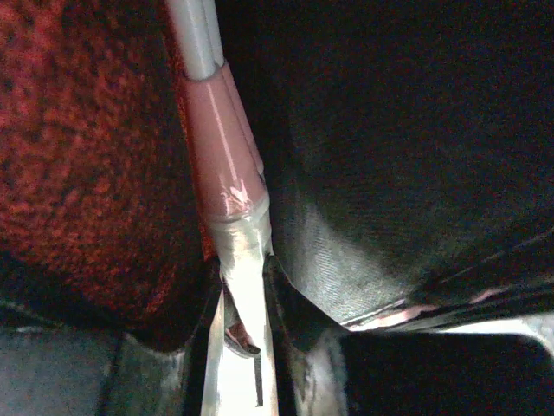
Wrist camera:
### Give the depth of pixel (206, 308) relative to the camera. (in mm)
87

### Depth of pixel (328, 282) from the viewer in mm?
147

### Which is the far one, pixel (200, 153) or pixel (202, 389)?
pixel (200, 153)

### What's the depth to pixel (352, 301) in mm?
144

### Compute the norm of the vector from pixel (328, 282) to pixel (200, 153). (in mm)
78

### Find the distance between pixel (279, 266) and the camera. (in mm)
123

### how far away is pixel (67, 38) from the camera in this shot
(in mm)
53

